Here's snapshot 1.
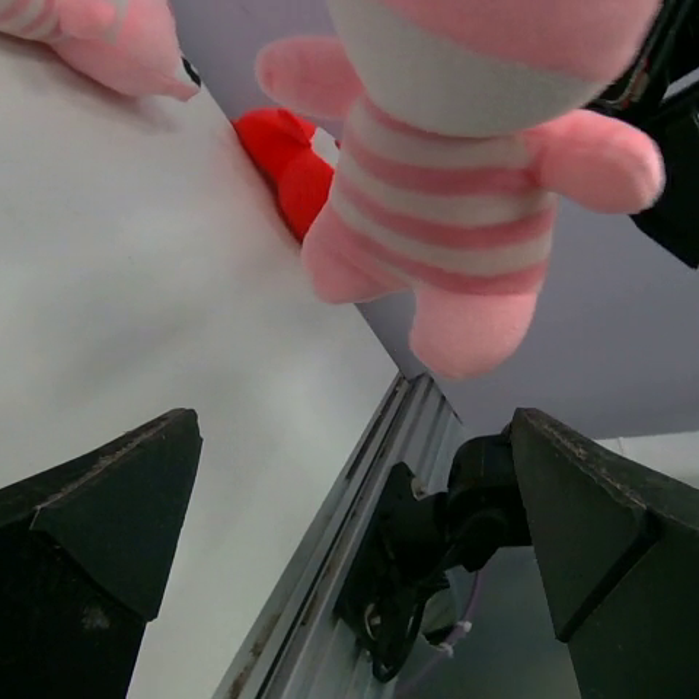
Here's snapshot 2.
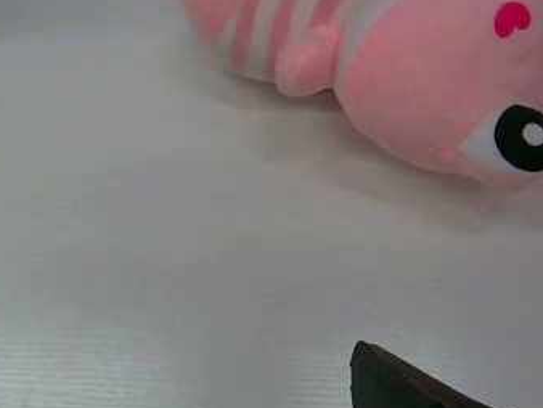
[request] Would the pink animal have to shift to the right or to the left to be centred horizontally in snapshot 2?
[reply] left
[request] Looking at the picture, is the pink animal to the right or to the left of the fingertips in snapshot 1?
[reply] right
